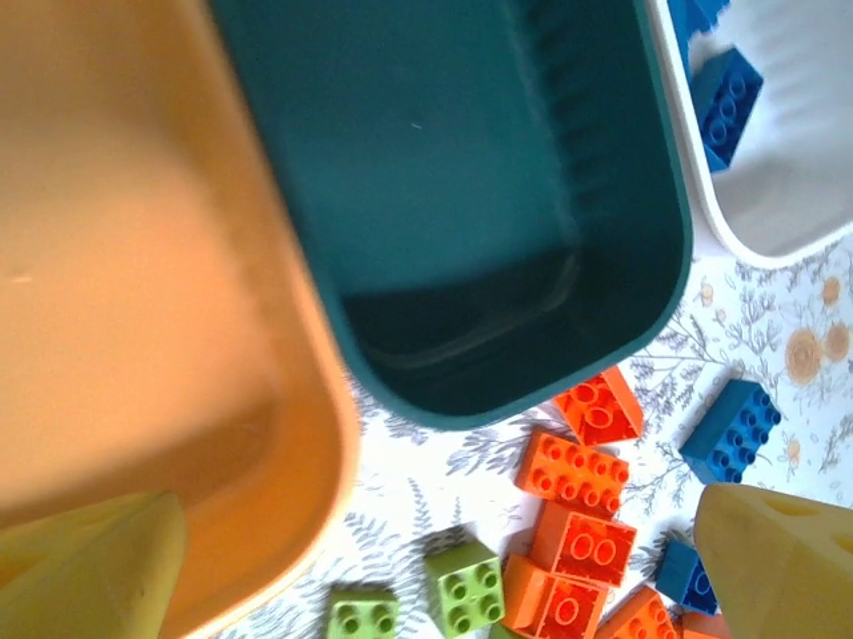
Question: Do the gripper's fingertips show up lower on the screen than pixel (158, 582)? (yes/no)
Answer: No.

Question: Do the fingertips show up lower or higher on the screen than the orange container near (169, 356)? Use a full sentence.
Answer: In the image, the fingertips appear lower than the orange container near (169, 356).

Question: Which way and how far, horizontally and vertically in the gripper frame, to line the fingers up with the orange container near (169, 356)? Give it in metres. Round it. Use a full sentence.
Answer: In gripper coordinates, pointing the fingers straight at the orange container near (169, 356) calls for a shift of 0.10 metres to the left and 0.03 metres down.

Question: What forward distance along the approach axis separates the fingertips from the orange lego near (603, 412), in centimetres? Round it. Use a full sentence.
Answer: Measured along the approach axis, the fingertips are short of the orange lego near (603, 412) by 15 centimetres.

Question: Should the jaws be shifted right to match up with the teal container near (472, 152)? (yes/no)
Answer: yes

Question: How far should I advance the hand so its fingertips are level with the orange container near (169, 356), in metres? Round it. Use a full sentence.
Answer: The forward offset of the orange container near (169, 356) from the gripper's fingertips along the gripper's pointing direction is 0.10 metres.

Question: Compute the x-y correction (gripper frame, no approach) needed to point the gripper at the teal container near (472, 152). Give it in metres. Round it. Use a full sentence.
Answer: The alignment correction needed for the teal container near (472, 152) in gripper coordinates is 0.02 metres to the right and 0.04 metres up.

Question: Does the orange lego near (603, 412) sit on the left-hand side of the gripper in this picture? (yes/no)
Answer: no

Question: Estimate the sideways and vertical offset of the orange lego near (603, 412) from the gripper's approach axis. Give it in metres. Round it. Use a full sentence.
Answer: Aligning the claw with the orange lego near (603, 412) in the tool frame takes 0.09 metres to the right and 0.09 metres down.

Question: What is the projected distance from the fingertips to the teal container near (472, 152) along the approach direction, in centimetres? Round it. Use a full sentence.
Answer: Along the tool axis, the teal container near (472, 152) sits beyond the tool tip by 19 centimetres.

